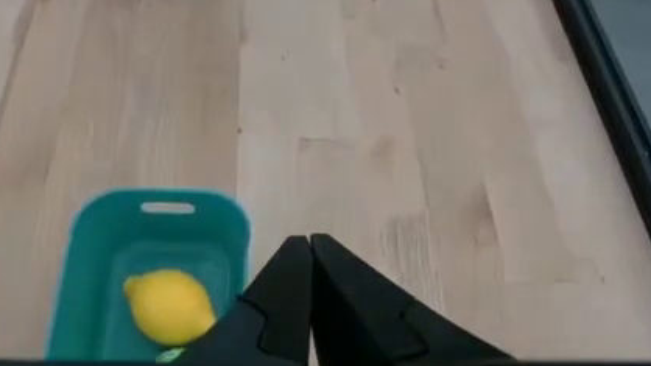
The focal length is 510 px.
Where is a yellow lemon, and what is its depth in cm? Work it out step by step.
Pixel: (167, 296)
Opposite edges: (134, 319), (205, 292)
Size in the image = √((205 - 134)² + (319 - 292)²) = 76 px
Actual size ≈ 4.5 cm
Depth = focal length × actual size / size in the image = 510 × 4.5 / 76 = 30.2 cm
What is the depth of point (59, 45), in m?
0.436
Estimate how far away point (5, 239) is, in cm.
34.8
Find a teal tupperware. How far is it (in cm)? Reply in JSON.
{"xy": [147, 229], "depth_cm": 33.2}
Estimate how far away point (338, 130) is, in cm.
40.1
